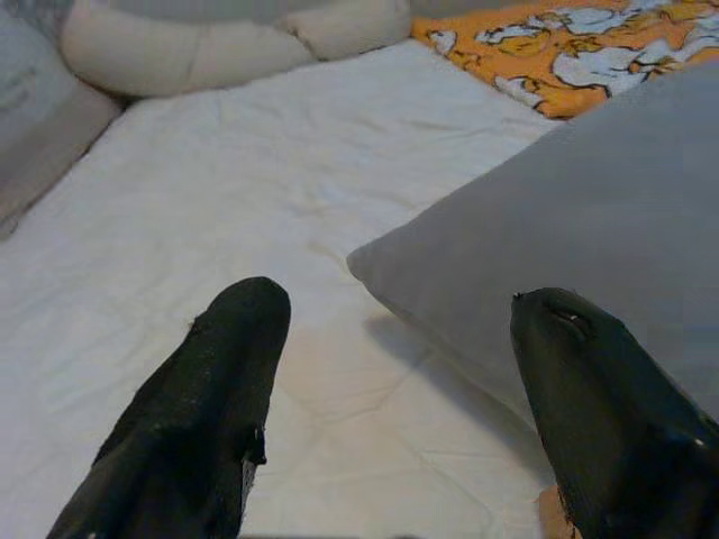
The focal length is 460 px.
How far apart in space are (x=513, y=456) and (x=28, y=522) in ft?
1.004

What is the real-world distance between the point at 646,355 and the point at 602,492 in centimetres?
2.2

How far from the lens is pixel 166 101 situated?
3.303 feet

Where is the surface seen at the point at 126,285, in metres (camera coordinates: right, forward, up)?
(-0.250, 0.478, -0.014)

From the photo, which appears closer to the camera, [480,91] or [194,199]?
[194,199]

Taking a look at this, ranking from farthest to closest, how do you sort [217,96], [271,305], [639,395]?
[217,96], [271,305], [639,395]

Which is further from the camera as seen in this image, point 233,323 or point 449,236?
point 449,236

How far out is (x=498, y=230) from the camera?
9.16 inches

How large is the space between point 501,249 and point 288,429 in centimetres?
18.8

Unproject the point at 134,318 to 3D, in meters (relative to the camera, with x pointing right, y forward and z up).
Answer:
(-0.219, 0.432, -0.044)

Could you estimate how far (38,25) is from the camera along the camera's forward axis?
89.9cm

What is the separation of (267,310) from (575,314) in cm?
5.7

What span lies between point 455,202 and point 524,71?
0.612 m

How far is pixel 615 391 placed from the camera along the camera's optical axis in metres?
0.065

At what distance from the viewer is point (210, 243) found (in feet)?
1.703

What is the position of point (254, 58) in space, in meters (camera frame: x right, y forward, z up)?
(-0.246, 1.014, 0.478)

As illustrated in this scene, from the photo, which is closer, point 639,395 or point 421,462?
point 639,395

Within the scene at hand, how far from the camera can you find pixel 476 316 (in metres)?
0.231

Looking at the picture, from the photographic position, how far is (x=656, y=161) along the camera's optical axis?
0.700ft

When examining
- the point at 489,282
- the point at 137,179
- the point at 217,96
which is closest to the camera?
the point at 489,282

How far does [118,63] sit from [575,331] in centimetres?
114.6

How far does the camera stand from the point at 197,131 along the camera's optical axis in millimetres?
824

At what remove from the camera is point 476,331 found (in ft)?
0.759
